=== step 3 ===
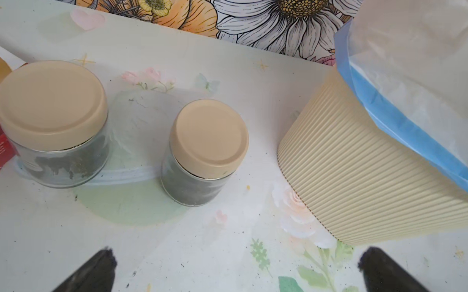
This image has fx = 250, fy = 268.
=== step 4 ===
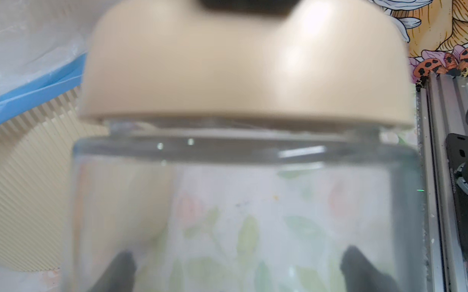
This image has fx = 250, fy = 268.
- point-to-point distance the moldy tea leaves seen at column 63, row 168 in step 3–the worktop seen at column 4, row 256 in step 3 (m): 0.088
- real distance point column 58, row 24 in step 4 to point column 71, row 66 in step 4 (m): 0.026
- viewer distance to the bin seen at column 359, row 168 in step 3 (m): 0.286
